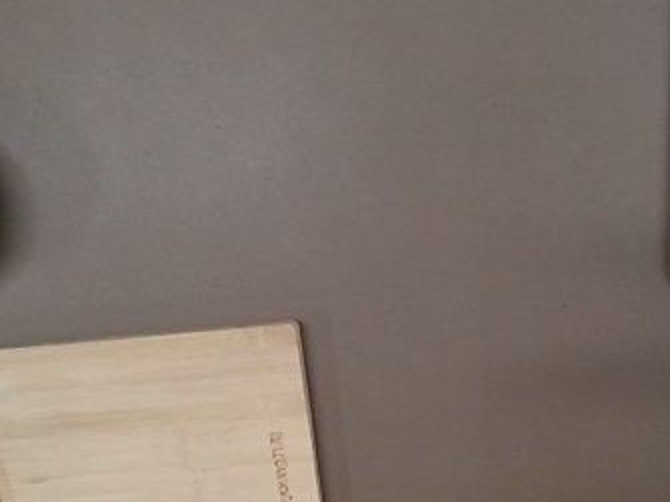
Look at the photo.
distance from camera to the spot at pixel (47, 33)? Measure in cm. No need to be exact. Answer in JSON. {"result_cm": 61}
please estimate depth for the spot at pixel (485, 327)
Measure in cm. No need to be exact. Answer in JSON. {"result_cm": 59}
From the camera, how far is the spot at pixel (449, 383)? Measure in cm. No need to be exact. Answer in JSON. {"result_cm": 59}
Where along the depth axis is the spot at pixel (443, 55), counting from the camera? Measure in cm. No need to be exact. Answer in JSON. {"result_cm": 57}
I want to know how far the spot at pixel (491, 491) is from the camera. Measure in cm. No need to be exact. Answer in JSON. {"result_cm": 60}
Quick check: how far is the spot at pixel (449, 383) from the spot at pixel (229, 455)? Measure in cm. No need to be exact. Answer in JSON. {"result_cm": 18}
